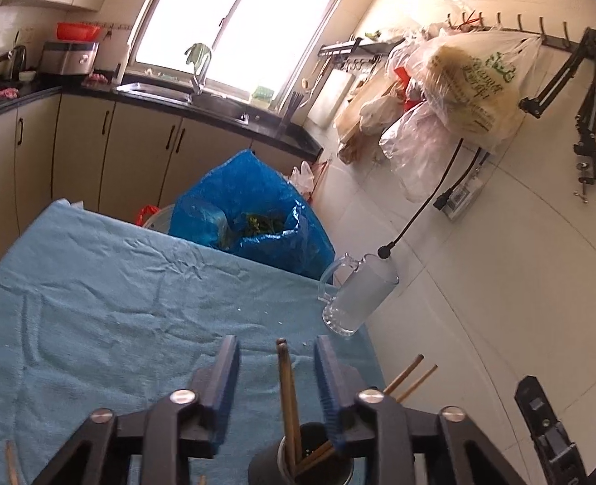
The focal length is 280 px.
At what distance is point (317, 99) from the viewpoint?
1553 mm

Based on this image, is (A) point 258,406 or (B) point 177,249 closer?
(A) point 258,406

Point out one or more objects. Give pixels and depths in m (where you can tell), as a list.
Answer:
- black countertop [265,128]: 1.449 m
- kitchen window [230,22]

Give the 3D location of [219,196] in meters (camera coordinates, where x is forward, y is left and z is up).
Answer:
(0.717, 0.207, 0.125)

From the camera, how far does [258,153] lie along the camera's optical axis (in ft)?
4.449

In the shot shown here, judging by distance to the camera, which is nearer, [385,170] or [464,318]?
[464,318]

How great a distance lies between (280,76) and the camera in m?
1.679

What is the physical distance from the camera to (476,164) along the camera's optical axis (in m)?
0.532

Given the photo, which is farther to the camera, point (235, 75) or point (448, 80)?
point (235, 75)

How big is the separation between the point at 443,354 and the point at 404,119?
1.765ft

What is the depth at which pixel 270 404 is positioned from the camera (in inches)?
12.97

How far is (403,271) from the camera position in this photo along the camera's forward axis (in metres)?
0.678

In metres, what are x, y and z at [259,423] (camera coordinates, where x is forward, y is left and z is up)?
(0.299, 0.047, -0.229)

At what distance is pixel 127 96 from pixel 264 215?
97.6cm

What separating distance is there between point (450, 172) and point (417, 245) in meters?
0.204

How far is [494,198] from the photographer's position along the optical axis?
1.572ft

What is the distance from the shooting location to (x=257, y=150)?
4.417 feet

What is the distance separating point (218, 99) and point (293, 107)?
521 millimetres
